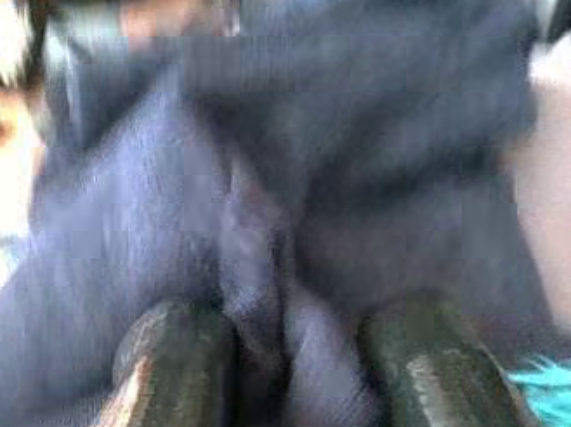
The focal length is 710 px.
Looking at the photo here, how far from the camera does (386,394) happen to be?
74 millimetres

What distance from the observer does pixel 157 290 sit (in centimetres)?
9.7

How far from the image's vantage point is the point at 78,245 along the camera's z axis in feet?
0.346

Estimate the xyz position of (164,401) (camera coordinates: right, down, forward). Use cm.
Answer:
(-1.2, 1.8, 6.6)

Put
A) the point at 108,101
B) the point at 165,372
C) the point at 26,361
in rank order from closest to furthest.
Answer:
the point at 165,372 → the point at 26,361 → the point at 108,101

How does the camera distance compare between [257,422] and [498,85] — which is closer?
[257,422]

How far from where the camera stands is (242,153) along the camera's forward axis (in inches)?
4.47

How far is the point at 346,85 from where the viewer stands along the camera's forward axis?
0.135m

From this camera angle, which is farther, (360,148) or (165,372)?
(360,148)

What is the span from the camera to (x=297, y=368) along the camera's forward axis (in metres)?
0.081

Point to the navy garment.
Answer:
(275, 216)

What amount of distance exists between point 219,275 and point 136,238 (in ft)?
0.054

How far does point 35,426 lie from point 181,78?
2.41 inches

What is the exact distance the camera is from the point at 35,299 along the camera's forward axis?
10.6cm

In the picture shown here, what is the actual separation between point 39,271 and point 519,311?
82mm

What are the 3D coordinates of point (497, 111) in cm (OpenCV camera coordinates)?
(4.2, -2.0, 14.6)

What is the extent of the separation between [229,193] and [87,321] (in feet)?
0.092

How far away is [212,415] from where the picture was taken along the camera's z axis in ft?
0.222
